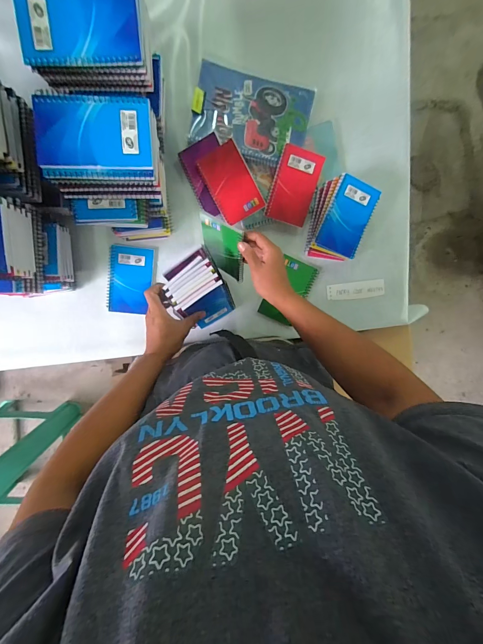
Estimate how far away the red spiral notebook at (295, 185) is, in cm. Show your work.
Endpoints: (306, 149), (281, 222)
Physical size ≈ 14.8 cm
Size in the image = √((306 − 281)² + (222 − 149)²) = 77 px
Focal length ≈ 290 px
Distance from the camera = focal length × physical size / size in the image = 290 × 14.8 / 77 = 55.7 cm
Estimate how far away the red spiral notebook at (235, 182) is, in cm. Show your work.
Endpoints: (213, 150), (247, 217)
Physical size ≈ 14.2 cm
Size in the image = √((247 − 213)² + (217 − 150)²) = 75 px
Distance from the camera = focal length × physical size / size in the image = 290 × 14.2 / 75 = 54.9 cm
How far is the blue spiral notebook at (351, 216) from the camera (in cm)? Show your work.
Endpoints: (364, 182), (331, 254)
Physical size ≈ 15.0 cm
Size in the image = √((364 − 331)² + (254 − 182)²) = 79 px
Distance from the camera = focal length × physical size / size in the image = 290 × 15.0 / 79 = 55.1 cm
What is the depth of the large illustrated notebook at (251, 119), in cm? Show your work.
Endpoints: (193, 97), (307, 129)
Physical size ≈ 22.1 cm
Size in the image = √((307 − 193)² + (129 − 97)²) = 118 px
Distance from the camera = focal length × physical size / size in the image = 290 × 22.1 / 118 = 54.3 cm
